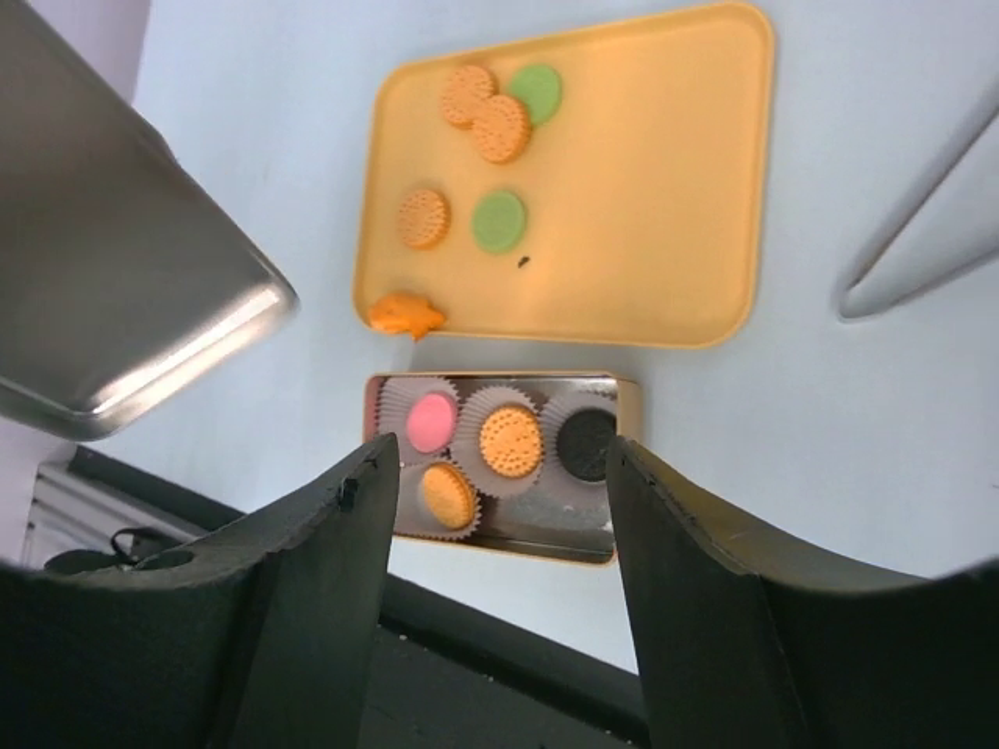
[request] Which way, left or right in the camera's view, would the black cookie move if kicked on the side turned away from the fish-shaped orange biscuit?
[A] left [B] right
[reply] A
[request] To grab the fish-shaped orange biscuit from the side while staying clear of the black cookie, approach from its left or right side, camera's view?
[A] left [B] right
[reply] A
